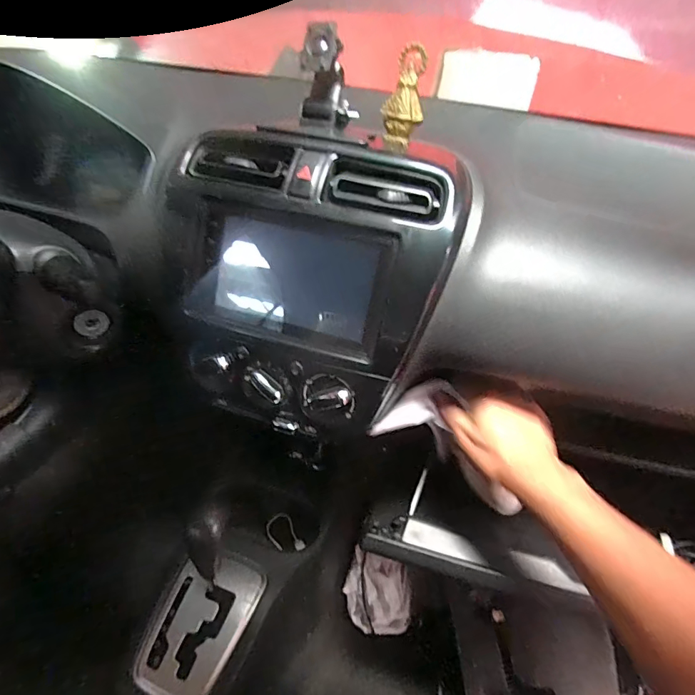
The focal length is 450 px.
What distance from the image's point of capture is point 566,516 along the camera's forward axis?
1.206 ft

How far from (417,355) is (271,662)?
469 mm

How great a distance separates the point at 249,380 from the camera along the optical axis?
44.7cm

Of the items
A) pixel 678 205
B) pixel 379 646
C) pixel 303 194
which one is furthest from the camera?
pixel 379 646

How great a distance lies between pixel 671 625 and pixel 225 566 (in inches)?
18.35

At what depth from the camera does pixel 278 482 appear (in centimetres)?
69.6

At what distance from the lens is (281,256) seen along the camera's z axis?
416 millimetres

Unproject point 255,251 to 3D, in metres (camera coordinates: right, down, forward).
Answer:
(-0.086, -0.090, 0.421)

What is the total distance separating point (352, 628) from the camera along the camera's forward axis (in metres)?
0.778

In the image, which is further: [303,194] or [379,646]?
[379,646]

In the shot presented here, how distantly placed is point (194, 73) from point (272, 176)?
58.4cm

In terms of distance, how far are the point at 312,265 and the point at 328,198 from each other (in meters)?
0.061

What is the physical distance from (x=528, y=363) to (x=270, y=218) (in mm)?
267

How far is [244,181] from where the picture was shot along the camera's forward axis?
0.417m

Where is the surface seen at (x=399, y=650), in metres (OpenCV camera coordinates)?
(0.090, 0.520, 0.769)

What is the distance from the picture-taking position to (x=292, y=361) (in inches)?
16.79

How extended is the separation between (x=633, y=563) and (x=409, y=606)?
571mm

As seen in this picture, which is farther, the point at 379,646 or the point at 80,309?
the point at 379,646

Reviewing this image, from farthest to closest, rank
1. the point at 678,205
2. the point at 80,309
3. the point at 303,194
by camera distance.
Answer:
the point at 80,309
the point at 678,205
the point at 303,194

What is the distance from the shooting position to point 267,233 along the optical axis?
0.416m

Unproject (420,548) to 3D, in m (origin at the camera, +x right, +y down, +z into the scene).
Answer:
(0.082, 0.226, 0.503)

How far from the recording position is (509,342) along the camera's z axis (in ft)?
1.298

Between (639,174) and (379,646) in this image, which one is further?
(379,646)
